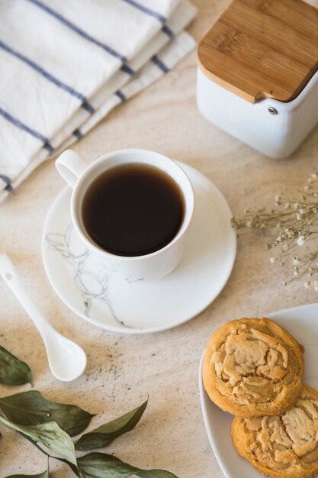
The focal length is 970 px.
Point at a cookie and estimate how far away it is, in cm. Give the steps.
Position in the image: (253, 368)
Edges: (204, 354), (300, 381)
Apparent size = sqrt((300 - 204)**2 + (381 - 354)**2) = 100 px
Actual size ~ 7.2 cm
Depth = focal length * actual size / apparent size = 970 * 7.2 / 100 = 69.8 cm
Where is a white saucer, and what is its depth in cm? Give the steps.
Position in the image: (141, 296)
Edges: (53, 284), (234, 253)
Apparent size = sqrt((234 - 53)**2 + (284 - 253)**2) = 184 px
Actual size ~ 14.4 cm
Depth = focal length * actual size / apparent size = 970 * 14.4 / 184 = 75.9 cm
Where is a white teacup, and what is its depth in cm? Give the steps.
Position in the image: (98, 167)
Edges: (71, 150), (173, 268)
Apparent size = sqrt((173 - 71)**2 + (268 - 150)**2) = 156 px
Actual size ~ 11.5 cm
Depth = focal length * actual size / apparent size = 970 * 11.5 / 156 = 71.5 cm
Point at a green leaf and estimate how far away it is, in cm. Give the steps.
Position in the image: (110, 430)
Edges: (75, 449), (146, 405)
Apparent size = sqrt((146 - 75)**2 + (449 - 405)**2) = 84 px
Actual size ~ 6.2 cm
Depth = focal length * actual size / apparent size = 970 * 6.2 / 84 = 71.6 cm
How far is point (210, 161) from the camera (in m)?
0.812
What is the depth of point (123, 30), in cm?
82.9
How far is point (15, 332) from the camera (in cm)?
77.1
